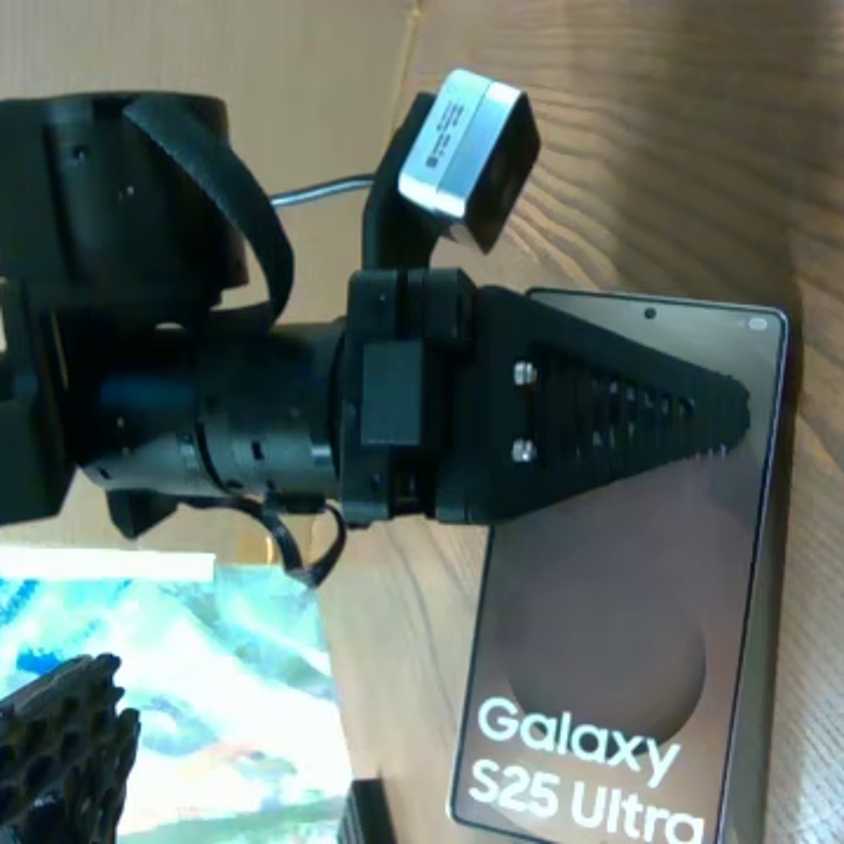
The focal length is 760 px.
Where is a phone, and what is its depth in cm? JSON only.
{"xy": [620, 688], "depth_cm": 21.7}
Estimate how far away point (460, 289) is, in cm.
19.5
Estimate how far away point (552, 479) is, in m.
0.21
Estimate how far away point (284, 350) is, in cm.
22.5
